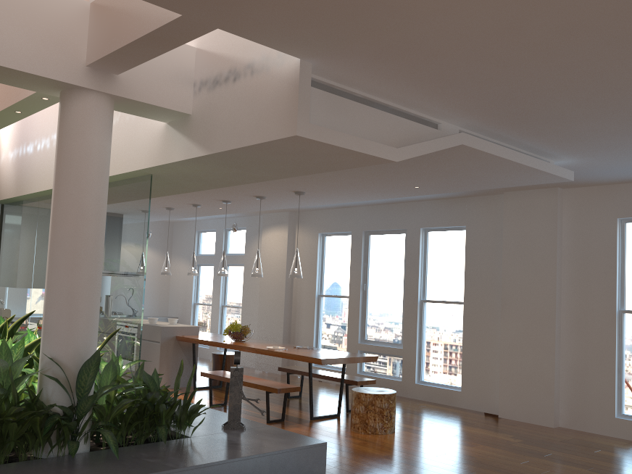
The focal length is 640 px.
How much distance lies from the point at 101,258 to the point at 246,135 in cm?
120

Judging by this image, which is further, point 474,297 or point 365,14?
point 474,297

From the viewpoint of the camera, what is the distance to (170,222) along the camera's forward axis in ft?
44.9

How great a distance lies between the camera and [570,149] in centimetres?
550

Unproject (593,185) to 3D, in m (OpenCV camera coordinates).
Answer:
(3.09, -0.57, 7.14)

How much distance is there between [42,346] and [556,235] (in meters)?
5.59

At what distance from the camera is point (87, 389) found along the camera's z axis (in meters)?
3.83

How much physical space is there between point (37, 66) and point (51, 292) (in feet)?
4.37

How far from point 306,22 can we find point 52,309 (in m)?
2.26

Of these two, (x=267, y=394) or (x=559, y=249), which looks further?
(x=559, y=249)

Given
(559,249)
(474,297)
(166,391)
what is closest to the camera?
(166,391)

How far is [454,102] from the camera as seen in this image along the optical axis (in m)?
4.33

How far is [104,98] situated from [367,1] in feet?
6.41

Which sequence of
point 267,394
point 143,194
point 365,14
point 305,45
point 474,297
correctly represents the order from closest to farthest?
point 365,14 → point 305,45 → point 143,194 → point 267,394 → point 474,297

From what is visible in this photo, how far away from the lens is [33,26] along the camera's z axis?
12.3 ft

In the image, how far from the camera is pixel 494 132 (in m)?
5.05

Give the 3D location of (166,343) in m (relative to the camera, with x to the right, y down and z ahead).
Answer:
(-2.02, 1.44, 8.68)

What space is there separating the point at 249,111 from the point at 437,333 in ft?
18.0

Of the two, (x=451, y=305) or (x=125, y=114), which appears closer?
(x=125, y=114)

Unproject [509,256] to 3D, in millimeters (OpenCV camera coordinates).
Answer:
(2329, 231, 7699)

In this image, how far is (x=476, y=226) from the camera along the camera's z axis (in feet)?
27.0

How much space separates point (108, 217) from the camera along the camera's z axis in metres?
5.61

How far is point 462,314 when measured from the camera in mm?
8349
